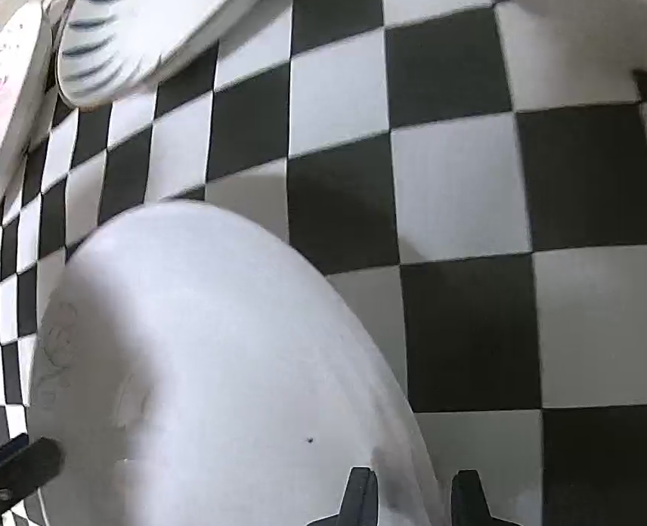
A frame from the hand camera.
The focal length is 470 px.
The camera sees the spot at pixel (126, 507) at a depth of 16.6cm.
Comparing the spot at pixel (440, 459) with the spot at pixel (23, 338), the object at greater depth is the spot at pixel (23, 338).
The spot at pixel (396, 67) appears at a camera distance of 14.8cm.
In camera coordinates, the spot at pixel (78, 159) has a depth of 24.3cm.
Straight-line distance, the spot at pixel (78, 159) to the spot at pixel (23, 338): 12.0cm.
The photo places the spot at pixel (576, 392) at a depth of 10.8cm.
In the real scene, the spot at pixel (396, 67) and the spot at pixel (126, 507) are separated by 20.0cm, point to point.
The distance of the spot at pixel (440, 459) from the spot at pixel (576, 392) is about 4.5cm.
